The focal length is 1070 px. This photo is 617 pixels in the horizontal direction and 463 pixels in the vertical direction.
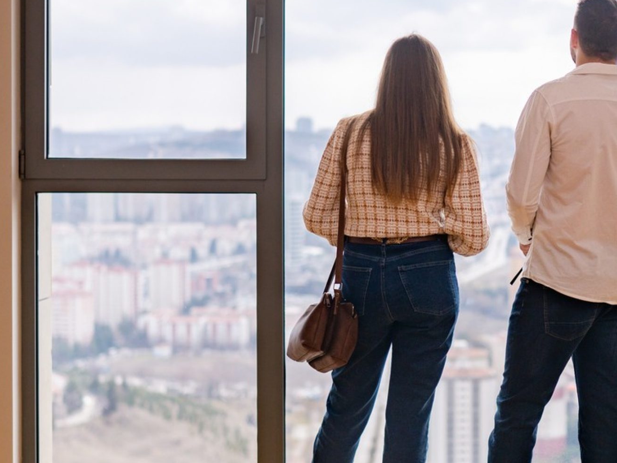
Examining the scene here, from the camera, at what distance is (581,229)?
260 centimetres

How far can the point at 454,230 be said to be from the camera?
2784mm

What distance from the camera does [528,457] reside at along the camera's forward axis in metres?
2.75

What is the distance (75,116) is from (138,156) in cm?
24

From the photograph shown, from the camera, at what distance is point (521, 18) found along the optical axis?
129 inches

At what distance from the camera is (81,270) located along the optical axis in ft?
11.4

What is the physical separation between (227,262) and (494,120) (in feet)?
3.13

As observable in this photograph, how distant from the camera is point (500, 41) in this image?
328 centimetres

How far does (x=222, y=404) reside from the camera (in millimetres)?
3405

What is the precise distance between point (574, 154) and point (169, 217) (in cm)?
137

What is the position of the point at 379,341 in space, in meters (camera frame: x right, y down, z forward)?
(0.19, 0.29, 2.85)

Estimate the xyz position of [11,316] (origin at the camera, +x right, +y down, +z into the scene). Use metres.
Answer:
(-0.91, 0.26, 3.38)

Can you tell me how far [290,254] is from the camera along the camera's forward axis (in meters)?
3.36

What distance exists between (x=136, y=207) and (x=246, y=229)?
36 cm

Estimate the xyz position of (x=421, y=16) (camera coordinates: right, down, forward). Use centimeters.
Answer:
(36, -67, 331)

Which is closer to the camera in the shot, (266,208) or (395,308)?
(395,308)

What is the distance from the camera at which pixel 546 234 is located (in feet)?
8.70

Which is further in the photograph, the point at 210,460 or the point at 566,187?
the point at 210,460

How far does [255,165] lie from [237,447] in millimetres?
891

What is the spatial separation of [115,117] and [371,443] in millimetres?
1303

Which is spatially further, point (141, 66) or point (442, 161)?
point (141, 66)
